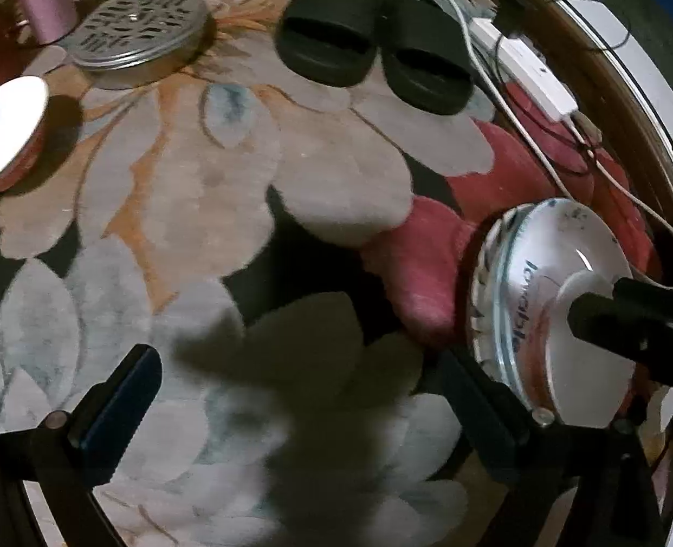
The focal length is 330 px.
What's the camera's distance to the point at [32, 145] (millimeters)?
149 mm
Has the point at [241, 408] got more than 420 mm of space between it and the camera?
No
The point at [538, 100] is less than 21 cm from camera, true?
No
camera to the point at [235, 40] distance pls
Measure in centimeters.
25.7 cm
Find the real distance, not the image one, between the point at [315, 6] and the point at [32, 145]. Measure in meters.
0.271 m
